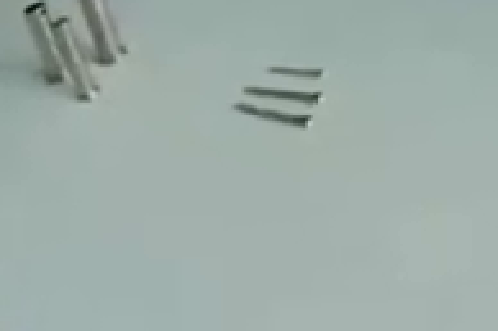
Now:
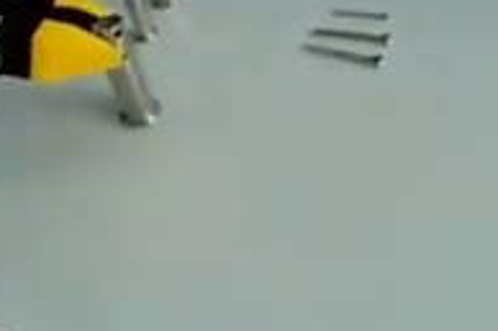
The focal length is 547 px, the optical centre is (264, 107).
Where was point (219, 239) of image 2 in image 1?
[135, 302]
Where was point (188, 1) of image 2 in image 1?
[133, 57]
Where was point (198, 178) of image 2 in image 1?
[122, 240]
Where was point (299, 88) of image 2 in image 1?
[226, 149]
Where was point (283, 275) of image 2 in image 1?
out of view
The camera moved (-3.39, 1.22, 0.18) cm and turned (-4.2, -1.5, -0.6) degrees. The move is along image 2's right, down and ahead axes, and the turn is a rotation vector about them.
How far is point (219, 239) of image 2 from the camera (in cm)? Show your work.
Same point in image 1: (135, 302)
Lens distortion: too large to triangulate
Estimated depth ≈ 24.1 cm
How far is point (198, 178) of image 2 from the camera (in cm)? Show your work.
Same point in image 1: (122, 240)
Lens distortion: too large to triangulate
Estimated depth ≈ 27.5 cm
